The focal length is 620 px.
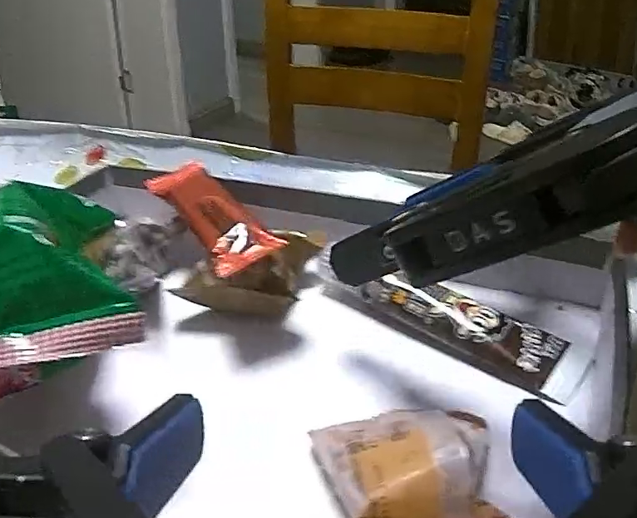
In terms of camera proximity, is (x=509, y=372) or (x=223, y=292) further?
(x=223, y=292)

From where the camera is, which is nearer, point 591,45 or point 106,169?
point 106,169

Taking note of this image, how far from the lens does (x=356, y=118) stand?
8.708 ft

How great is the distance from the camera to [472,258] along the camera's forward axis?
0.543 ft

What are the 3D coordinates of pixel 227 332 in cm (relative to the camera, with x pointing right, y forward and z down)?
(-4.1, 27.3, 3.3)

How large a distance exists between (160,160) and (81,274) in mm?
241

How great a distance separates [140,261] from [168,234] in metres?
0.03

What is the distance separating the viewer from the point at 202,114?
2.62 meters

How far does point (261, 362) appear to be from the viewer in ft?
0.84

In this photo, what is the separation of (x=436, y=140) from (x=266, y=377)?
232.1 centimetres

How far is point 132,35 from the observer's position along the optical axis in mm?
2335

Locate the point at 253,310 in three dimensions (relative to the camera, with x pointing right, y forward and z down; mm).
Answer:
(-29, 274, 23)

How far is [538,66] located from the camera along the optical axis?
3.01 meters

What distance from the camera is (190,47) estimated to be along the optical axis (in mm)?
2423

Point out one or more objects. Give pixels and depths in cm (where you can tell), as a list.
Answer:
- tan packet (399, 483)
- white tray (256, 368): 25.3 cm

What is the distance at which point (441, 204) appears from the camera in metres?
0.17

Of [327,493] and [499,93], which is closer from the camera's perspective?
[327,493]

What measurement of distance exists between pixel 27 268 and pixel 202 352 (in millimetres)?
99
